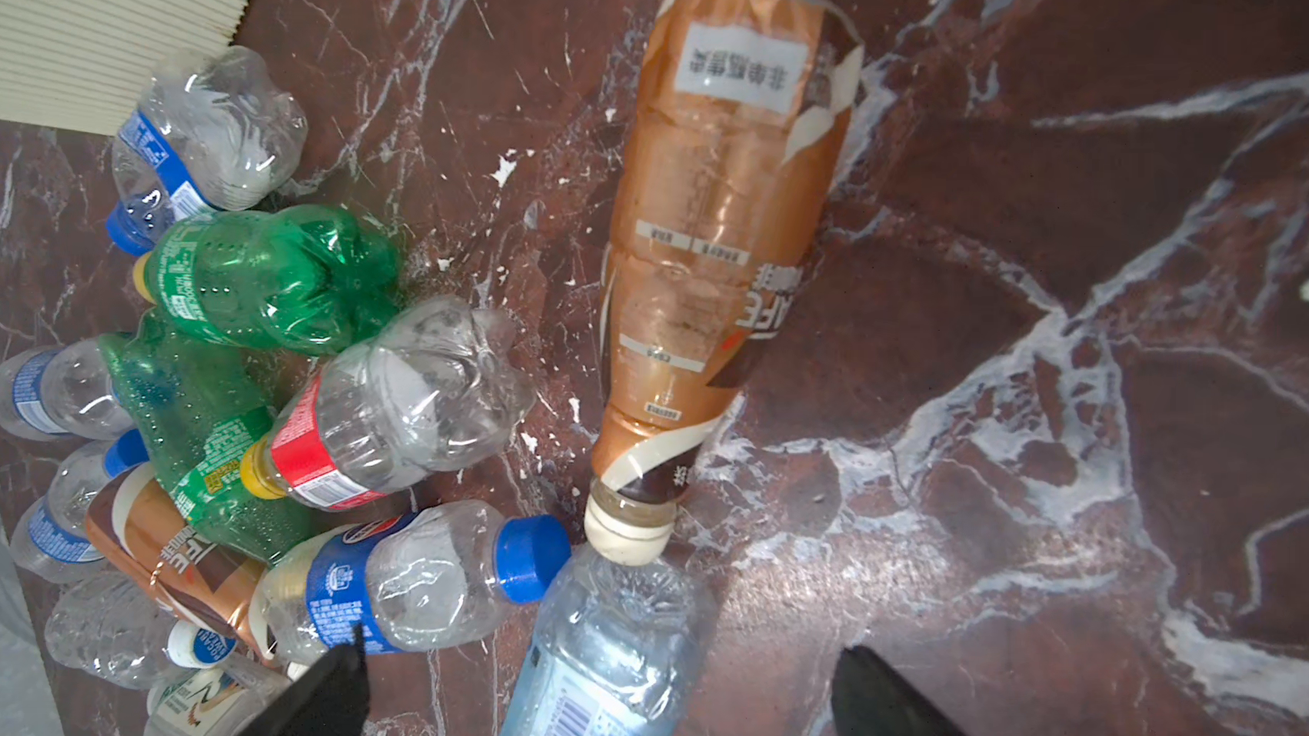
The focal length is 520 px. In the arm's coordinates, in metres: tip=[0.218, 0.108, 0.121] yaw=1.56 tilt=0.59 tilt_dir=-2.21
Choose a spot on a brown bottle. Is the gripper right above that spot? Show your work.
Brown bottle: pixel (721, 226)
Spot straight below the gripper: (732, 477)
Error right in the image ≈ 0.008 m, after correcting for the viewing angle (in raw pixels, the point is left of the landing spot)
Error up in the image ≈ 0.079 m
Image right, in the arm's axes = (cos(yaw), sin(yaw)) = (cos(1.56), sin(1.56)) = (0.011, 1.000)
Image up, in the arm's axes = (-sin(yaw), cos(yaw)) = (-1.000, 0.011)
Move = error right · image right + error up · image up = 0.008 · (0.011, 1.000) + 0.079 · (-1.000, 0.011) = (-0.079, 0.009) m
New position = tip + move = (0.218, 0.108) + (-0.079, 0.009) = (0.139, 0.117) m
Length of the move = √((-0.079)² + 0.009²) = 0.080 m
Lined up (within 0.02 m)? 0.080 ≥ 0.02, so no
